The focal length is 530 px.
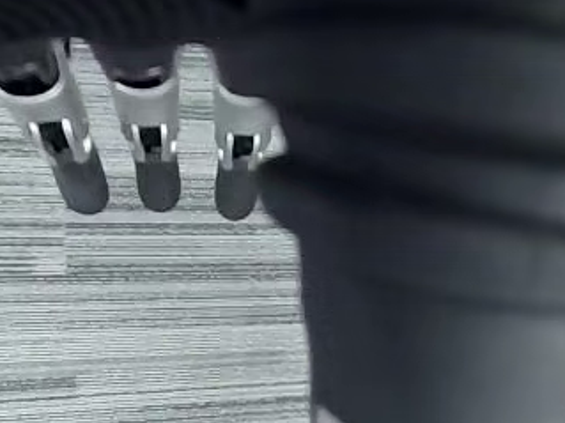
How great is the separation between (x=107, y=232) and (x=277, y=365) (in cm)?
24.2

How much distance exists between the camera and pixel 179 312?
58.0 centimetres

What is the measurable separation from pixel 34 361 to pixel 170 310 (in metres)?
0.152

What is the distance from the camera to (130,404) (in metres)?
0.530

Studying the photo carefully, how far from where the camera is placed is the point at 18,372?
0.507 meters

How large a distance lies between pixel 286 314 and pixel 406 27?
0.581 meters

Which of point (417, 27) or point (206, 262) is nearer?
point (417, 27)

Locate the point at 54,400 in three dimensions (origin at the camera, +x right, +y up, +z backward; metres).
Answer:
(-0.235, -0.192, -0.507)

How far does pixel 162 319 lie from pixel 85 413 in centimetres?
12.7

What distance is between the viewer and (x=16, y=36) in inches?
2.51

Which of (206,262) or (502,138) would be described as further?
(206,262)

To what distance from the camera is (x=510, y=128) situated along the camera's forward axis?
46mm

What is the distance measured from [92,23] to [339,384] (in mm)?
46

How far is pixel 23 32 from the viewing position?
0.063 meters

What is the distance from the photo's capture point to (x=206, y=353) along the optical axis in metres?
0.572

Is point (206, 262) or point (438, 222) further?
point (206, 262)

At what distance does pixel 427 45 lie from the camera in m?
0.047

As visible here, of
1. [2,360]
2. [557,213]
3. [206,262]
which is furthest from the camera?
[206,262]

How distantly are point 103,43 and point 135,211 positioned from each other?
55.8 cm

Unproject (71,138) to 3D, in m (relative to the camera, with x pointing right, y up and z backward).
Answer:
(-0.061, 0.021, -0.156)

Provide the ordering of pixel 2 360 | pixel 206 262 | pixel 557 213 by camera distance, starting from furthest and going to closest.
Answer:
pixel 206 262, pixel 2 360, pixel 557 213

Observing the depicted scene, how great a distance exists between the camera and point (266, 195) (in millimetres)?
62

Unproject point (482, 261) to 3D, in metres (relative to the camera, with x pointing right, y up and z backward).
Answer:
(0.017, -0.004, -0.047)
